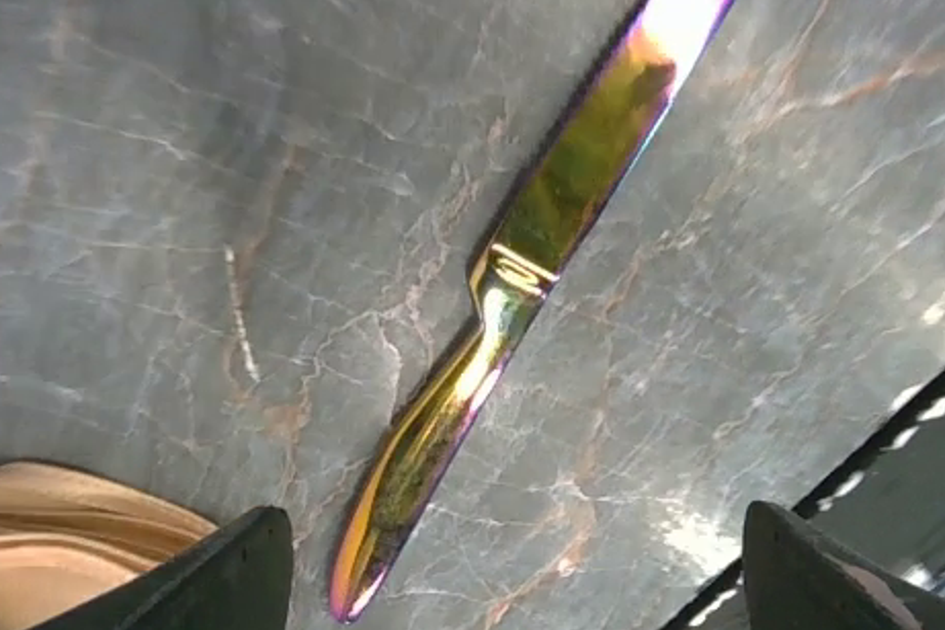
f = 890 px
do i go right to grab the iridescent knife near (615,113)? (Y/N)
Y
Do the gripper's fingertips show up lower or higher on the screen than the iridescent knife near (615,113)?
Lower.
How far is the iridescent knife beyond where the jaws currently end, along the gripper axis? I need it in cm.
Approximately 9.7 centimeters.
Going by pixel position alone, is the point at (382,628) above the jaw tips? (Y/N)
N.
